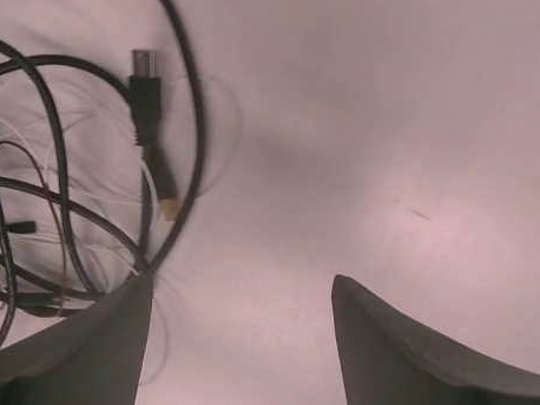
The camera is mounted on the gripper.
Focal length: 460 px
pixel <13, 158> depth (from camera) = 26.8 cm.
depth of pixel <196, 73> = 25.0 cm.
pixel <151, 167> distance from viewpoint = 25.8 cm.
